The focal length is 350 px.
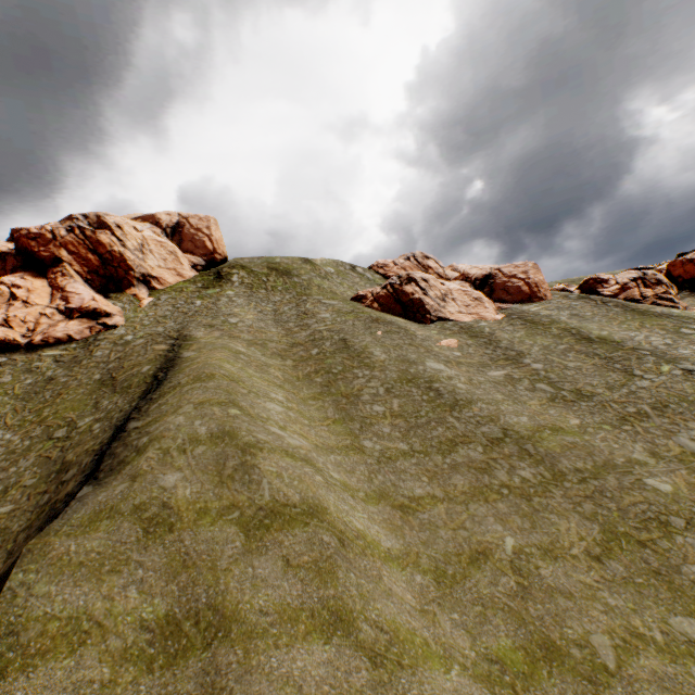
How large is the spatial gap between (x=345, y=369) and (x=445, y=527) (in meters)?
15.0

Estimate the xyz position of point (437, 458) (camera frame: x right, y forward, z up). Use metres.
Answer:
(4.95, 19.20, -6.15)

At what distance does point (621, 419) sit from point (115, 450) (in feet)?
94.1

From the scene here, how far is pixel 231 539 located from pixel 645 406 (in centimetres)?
2596

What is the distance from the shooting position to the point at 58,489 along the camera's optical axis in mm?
17719

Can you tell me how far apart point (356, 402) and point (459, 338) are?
16362 mm

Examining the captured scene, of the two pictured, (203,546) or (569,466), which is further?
(569,466)

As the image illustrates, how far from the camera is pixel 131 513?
11.8 metres

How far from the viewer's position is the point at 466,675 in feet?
32.8

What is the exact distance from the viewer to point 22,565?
10.1 metres

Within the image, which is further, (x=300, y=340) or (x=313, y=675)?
(x=300, y=340)

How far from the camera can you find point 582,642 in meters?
11.2

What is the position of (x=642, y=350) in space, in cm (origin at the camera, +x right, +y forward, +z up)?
(2422, 2855, -22)

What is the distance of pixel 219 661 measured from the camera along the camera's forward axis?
341 inches

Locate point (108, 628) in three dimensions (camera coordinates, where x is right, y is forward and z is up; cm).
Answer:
(-624, 906, -732)

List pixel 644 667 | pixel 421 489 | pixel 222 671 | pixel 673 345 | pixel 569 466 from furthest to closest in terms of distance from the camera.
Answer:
pixel 673 345
pixel 569 466
pixel 421 489
pixel 644 667
pixel 222 671

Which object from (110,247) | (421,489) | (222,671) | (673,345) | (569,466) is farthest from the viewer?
(110,247)

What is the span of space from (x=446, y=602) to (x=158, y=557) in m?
9.72

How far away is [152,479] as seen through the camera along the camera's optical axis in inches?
515

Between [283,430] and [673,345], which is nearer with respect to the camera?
[283,430]

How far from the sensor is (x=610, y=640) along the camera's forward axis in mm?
11289

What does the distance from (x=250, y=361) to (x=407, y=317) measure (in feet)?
70.3

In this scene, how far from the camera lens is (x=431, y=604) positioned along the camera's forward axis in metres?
11.9
